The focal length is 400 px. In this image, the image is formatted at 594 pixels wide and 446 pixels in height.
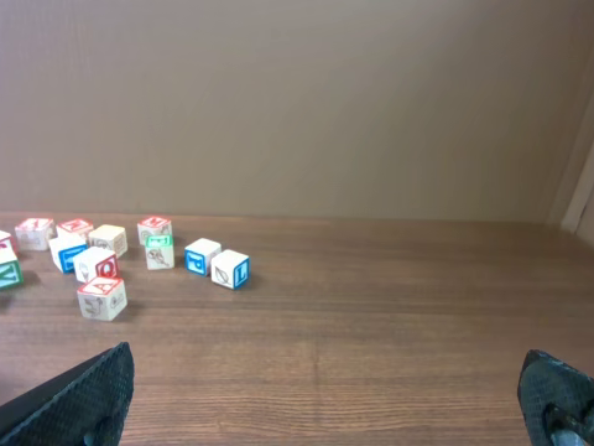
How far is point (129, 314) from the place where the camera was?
1.345 feet

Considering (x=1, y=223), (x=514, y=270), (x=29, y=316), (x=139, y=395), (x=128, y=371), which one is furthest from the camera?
(x=1, y=223)

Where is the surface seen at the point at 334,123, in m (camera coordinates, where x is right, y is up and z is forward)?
(0.056, 0.145, 0.581)

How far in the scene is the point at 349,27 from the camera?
1.730 ft

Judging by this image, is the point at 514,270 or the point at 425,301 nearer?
the point at 425,301

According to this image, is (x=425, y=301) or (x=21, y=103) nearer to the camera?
(x=425, y=301)

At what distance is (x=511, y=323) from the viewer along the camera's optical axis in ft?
1.376

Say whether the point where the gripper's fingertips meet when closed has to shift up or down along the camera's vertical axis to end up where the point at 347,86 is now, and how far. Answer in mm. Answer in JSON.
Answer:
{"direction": "up", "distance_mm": 227}

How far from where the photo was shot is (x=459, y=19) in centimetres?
53.0

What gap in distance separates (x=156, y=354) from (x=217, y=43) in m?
0.386

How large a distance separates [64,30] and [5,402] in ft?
1.401

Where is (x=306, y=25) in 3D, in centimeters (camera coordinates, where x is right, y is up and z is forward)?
(1.3, 25.9, 52.3)

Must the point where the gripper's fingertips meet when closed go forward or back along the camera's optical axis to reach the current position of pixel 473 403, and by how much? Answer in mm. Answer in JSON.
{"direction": "forward", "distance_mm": 227}

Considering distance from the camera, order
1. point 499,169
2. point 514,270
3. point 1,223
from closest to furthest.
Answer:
point 514,270, point 1,223, point 499,169

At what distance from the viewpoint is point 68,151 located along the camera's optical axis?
57.7cm

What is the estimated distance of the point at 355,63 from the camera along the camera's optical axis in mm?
547

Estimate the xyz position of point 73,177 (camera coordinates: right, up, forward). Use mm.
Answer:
(-317, 65, 594)

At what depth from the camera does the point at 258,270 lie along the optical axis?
49.2cm

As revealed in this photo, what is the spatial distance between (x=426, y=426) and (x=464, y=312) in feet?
0.556

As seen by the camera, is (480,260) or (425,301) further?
(480,260)

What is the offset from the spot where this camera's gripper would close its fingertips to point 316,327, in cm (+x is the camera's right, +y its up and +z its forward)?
(1.3, -7.0, 30.8)

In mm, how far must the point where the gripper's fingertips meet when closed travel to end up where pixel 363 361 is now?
287

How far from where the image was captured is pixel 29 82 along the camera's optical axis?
0.536 meters

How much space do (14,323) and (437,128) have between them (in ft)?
1.867

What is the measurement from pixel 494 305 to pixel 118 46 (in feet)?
1.842

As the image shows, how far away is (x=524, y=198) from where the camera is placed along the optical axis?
65.7 cm

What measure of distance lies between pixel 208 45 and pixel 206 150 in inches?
5.55
